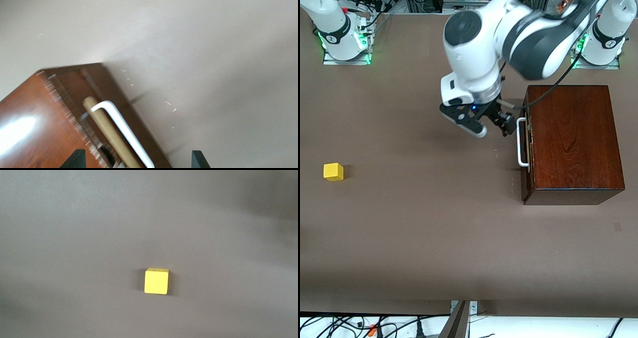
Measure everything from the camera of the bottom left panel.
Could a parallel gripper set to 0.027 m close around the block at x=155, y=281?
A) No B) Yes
A

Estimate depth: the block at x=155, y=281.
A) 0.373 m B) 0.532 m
B

